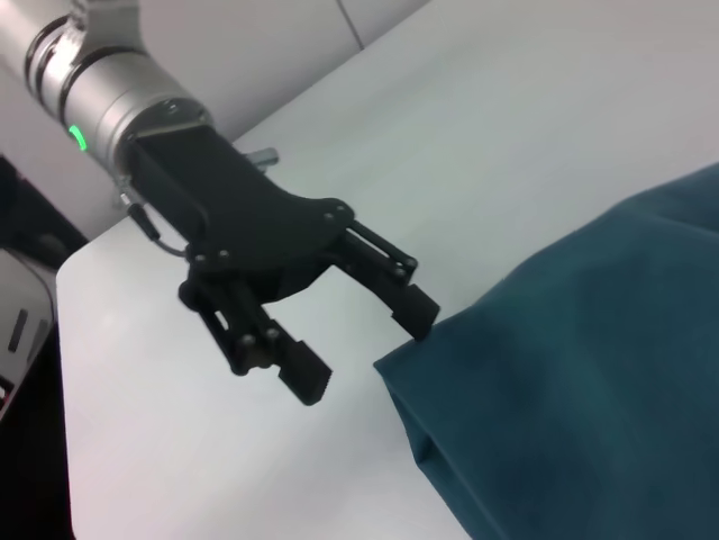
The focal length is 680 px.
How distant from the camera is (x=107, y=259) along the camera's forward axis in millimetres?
736

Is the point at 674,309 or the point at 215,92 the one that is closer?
the point at 674,309

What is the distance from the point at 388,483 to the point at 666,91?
13.44 inches

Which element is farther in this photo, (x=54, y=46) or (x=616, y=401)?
(x=54, y=46)

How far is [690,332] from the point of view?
0.281 metres

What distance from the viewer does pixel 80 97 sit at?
13.13 inches

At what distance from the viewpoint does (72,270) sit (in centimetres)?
75.6

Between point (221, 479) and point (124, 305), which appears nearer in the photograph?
point (221, 479)

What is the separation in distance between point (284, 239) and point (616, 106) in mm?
330

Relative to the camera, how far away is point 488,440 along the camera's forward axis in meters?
0.310

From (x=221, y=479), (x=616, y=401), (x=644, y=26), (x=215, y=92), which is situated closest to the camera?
(x=616, y=401)

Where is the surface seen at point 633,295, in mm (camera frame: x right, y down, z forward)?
(118, 10, 302)

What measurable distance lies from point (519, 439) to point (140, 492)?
287 mm

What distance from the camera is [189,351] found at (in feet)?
1.810

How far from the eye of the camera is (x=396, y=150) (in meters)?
0.613

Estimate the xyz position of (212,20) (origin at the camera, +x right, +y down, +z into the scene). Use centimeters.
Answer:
(-16.3, -26.9, 73.3)

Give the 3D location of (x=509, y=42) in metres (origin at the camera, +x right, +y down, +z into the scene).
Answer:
(0.136, -0.219, 0.650)

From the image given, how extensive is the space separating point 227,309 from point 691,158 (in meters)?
0.325

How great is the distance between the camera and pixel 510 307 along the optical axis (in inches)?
12.74

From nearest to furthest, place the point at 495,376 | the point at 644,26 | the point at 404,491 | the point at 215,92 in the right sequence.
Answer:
1. the point at 495,376
2. the point at 404,491
3. the point at 644,26
4. the point at 215,92

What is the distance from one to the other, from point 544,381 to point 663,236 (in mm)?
92

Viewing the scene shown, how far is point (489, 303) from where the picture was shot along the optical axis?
0.333 m

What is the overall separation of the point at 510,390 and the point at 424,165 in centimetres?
30.5
